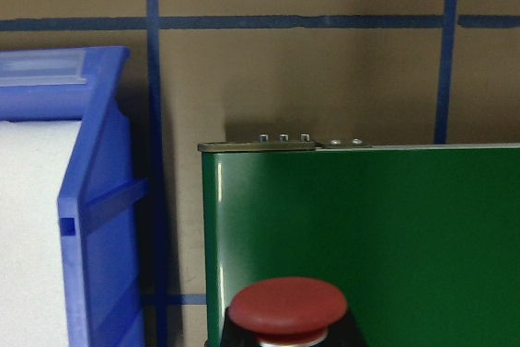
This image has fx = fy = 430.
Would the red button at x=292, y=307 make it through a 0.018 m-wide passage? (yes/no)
No
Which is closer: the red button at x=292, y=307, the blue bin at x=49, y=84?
The red button
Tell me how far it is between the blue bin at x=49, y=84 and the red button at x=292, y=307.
~24.3 cm
